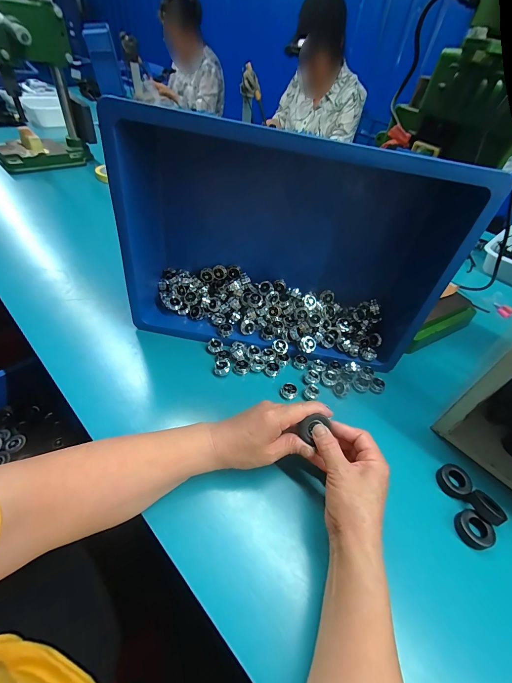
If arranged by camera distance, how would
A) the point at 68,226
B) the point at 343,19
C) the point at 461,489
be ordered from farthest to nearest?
the point at 343,19, the point at 68,226, the point at 461,489

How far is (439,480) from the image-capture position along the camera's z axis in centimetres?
39.6

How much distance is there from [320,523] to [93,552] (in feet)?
1.28

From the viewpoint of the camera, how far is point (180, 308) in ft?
1.68

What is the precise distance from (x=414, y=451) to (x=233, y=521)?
0.28 m

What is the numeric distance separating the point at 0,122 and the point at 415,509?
2.00 metres

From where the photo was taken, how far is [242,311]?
51.7cm

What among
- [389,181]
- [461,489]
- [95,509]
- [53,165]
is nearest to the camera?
[95,509]

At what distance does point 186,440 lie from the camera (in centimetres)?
33.2

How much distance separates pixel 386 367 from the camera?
0.51 metres

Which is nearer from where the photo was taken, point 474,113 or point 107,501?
point 107,501

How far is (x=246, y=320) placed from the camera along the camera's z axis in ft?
1.64

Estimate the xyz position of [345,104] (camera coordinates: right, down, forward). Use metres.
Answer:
(0.438, -1.163, 1.408)

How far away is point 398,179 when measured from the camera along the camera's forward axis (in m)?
0.43

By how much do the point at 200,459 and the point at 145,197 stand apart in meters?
0.37

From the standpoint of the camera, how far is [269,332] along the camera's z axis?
0.50 metres

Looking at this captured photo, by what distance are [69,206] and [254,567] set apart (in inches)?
47.83

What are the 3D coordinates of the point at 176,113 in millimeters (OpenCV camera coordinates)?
(-88, -251, 317)

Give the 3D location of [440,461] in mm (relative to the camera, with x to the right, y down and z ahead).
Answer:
(258, 167, 415)

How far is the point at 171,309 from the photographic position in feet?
1.65

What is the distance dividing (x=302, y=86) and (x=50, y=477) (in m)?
1.88

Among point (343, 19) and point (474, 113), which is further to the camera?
point (343, 19)
